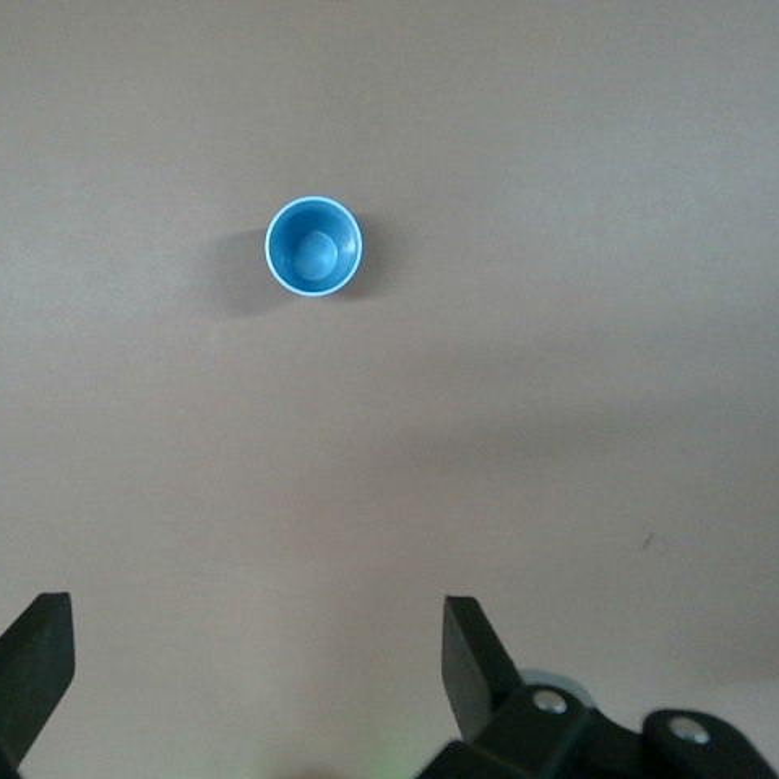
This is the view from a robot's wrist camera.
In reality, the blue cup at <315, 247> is 82mm wide.
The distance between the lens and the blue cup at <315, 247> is 586mm.
